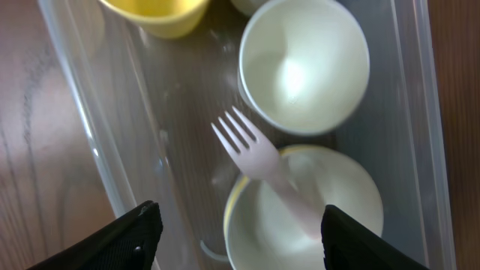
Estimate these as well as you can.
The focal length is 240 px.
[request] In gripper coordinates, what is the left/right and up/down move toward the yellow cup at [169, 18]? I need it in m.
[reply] left 0.033 m, then up 0.073 m
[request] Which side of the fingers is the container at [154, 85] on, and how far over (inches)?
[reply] left 2.9 in
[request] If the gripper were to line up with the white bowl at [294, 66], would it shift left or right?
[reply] right
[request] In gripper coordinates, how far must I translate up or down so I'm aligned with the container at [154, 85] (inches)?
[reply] up 0.9 in
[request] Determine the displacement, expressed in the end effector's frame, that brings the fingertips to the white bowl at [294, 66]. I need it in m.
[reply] right 0.050 m, then up 0.036 m, then forward 0.151 m
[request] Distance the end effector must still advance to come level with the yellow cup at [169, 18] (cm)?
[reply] approximately 5.8 cm
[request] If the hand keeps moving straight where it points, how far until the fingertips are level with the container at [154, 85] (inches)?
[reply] approximately 5.3 in
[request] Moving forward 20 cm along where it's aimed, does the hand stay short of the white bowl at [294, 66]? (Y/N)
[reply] N
